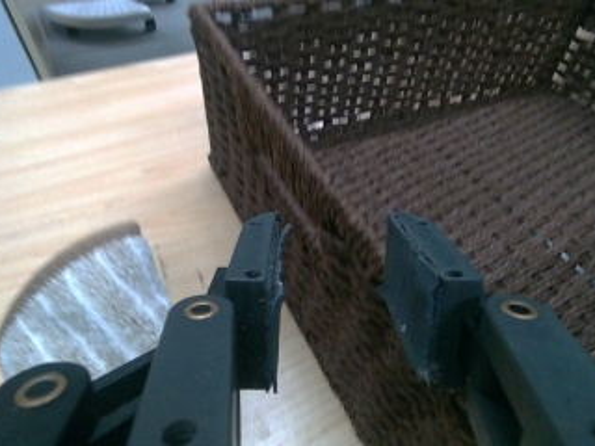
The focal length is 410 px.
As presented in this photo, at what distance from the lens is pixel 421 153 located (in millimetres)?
343

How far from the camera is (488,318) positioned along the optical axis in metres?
0.070

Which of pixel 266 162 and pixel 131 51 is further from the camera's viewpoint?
pixel 131 51

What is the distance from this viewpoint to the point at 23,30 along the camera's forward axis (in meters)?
1.210

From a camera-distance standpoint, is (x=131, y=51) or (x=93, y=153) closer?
(x=93, y=153)

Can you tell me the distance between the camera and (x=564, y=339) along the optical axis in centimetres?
6.2

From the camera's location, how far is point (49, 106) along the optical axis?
375mm

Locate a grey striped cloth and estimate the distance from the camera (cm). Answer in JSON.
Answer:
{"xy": [86, 303], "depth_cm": 16.1}

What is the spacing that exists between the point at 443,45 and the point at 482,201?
0.139 meters

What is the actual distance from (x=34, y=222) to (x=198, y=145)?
137 millimetres

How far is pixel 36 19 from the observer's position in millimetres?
1518

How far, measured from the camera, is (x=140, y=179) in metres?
0.317

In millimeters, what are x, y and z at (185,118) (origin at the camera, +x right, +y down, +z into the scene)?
(-105, -98, 375)

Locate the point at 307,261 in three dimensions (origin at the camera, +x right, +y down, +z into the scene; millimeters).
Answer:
(5, 18, 191)

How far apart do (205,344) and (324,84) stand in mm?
281

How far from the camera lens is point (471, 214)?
0.301 m

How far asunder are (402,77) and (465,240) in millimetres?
150

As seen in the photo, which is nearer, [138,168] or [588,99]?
[138,168]
